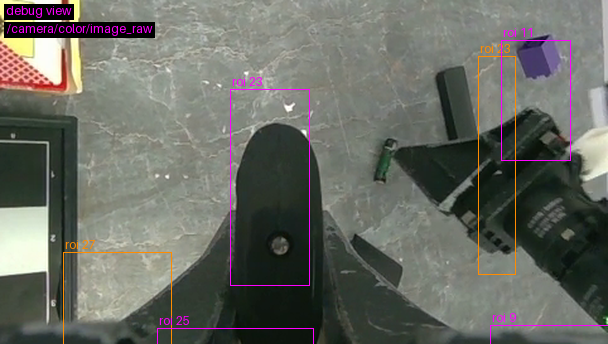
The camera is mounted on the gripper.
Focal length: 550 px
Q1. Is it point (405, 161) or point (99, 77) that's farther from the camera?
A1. point (405, 161)

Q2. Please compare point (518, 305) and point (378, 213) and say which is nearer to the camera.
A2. point (378, 213)

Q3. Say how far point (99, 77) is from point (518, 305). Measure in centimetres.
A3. 53

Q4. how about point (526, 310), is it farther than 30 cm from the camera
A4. Yes

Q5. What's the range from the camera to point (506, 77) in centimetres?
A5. 64

